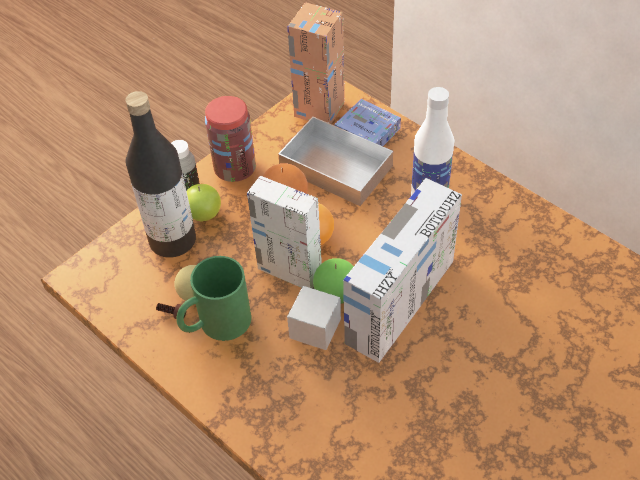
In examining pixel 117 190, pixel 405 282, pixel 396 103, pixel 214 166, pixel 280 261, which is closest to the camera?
pixel 405 282

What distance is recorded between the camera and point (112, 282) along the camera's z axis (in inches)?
55.69

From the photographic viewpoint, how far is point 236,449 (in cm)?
123.2

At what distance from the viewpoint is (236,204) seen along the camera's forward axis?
1.506 m

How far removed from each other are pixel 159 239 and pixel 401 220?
0.388m

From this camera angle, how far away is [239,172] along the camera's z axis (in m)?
1.515

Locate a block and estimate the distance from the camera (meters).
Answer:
[314, 317], 1.292 meters

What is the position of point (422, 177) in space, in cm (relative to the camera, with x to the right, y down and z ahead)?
(15.9, -9.7, 142.0)

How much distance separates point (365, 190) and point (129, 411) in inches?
44.45

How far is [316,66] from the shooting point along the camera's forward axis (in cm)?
151.3

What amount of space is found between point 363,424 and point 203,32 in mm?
2286

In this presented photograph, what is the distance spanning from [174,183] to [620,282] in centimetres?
68.3

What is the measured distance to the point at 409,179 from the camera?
5.011 feet

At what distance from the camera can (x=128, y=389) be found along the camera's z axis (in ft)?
7.742

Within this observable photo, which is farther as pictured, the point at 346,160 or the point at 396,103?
the point at 396,103

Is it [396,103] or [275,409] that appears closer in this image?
[275,409]

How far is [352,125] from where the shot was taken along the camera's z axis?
5.161 feet

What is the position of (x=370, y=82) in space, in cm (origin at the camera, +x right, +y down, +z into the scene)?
(16.9, -52.7, 306.0)
